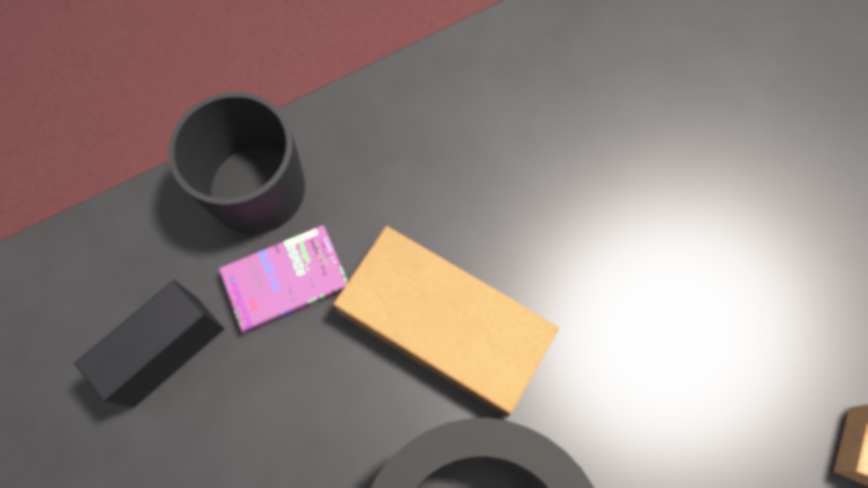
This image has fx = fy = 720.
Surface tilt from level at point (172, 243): 0 deg
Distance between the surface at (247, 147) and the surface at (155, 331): 12.1 cm
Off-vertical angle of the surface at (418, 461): 90 deg
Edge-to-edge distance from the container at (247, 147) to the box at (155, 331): 3.9 cm
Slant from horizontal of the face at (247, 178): 0 deg
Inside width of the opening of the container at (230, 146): 5.5 cm
